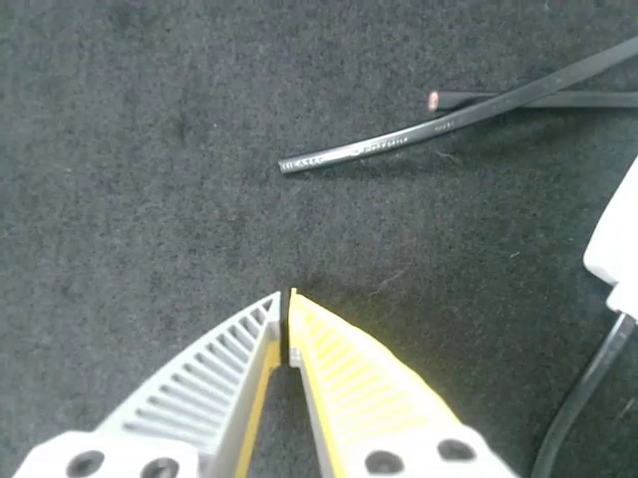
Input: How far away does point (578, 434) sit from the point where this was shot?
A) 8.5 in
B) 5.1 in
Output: B
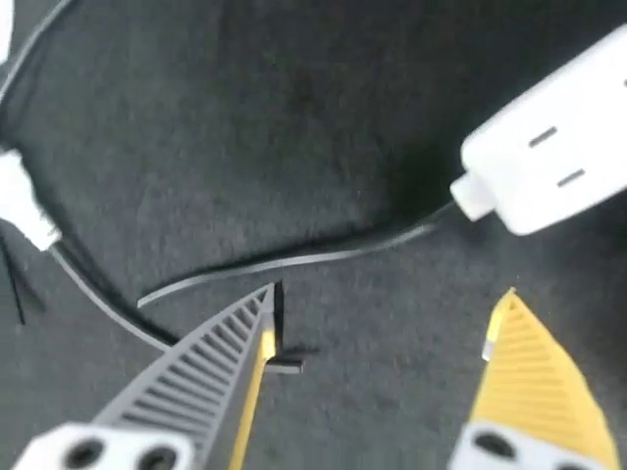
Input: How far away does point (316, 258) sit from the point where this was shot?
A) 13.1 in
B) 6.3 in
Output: B
